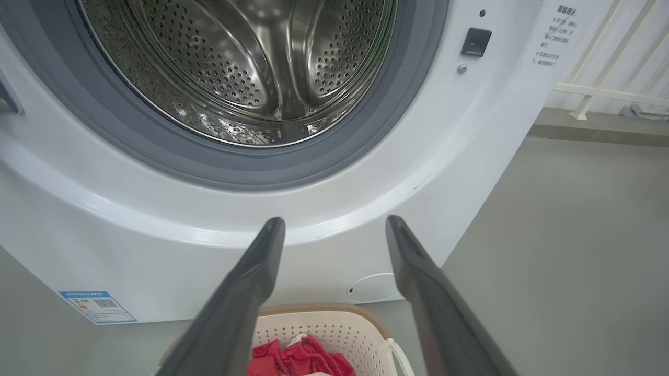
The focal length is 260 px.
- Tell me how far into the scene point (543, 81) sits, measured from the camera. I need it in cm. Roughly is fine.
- 21 centimetres
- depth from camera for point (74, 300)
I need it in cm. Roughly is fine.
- 32 centimetres
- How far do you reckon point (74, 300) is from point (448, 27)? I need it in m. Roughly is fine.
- 0.53 metres
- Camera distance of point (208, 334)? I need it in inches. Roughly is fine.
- 2 inches
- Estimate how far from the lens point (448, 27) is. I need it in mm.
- 189 millimetres
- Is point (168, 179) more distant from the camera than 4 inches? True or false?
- true
